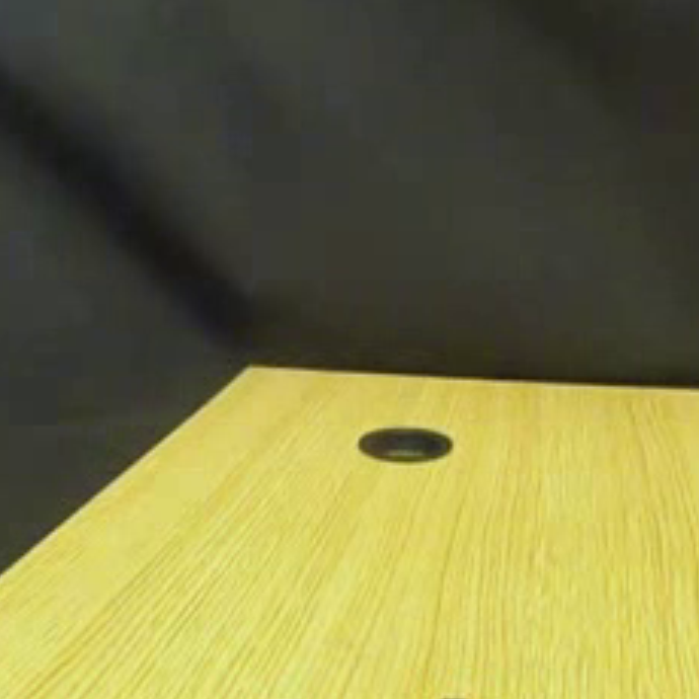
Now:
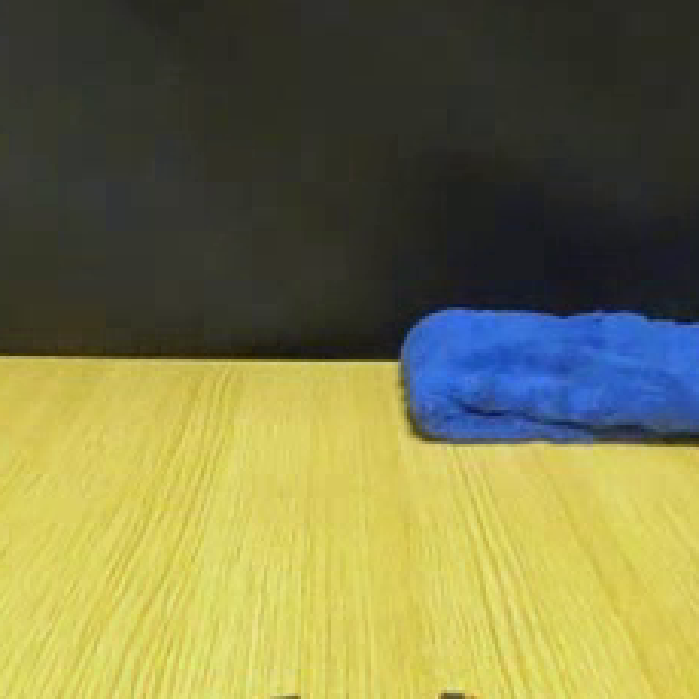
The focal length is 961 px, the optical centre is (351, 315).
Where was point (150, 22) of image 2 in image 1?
[615, 84]
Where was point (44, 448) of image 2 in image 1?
[529, 460]
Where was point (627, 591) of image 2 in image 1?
out of view
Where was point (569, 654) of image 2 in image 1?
out of view
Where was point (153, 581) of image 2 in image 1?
[689, 574]
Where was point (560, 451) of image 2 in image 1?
out of view
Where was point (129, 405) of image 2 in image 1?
[584, 425]
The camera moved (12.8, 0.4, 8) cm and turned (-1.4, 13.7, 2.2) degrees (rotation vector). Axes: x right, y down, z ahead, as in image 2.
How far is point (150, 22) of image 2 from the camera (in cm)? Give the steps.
Match in image 1: (615, 84)
Lens distortion: too large to triangulate
Depth by eye ≈ 49.6 cm
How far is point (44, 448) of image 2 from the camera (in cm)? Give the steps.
Match in image 1: (529, 460)
Lens distortion: too large to triangulate
Depth by eye ≈ 45.9 cm
